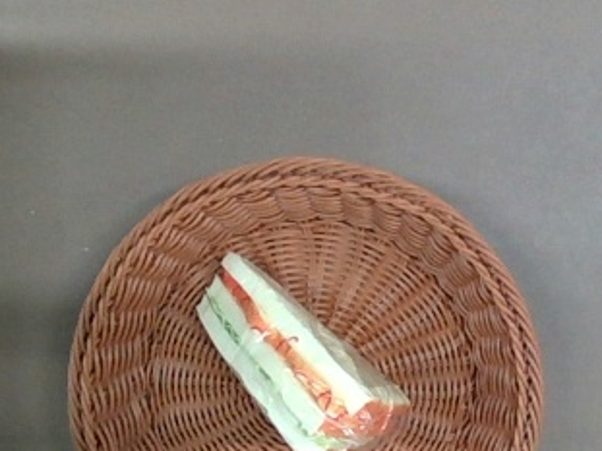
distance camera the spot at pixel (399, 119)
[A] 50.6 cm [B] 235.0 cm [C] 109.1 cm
A

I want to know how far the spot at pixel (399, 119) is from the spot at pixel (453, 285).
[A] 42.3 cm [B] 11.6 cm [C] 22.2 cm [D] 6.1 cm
B

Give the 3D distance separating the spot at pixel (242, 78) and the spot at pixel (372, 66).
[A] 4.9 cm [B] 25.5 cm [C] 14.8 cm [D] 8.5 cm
D

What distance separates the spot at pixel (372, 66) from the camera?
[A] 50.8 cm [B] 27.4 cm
A

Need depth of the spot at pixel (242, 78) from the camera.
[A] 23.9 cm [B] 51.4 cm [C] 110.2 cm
B

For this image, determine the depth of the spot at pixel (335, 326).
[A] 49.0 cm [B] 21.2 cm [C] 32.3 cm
A

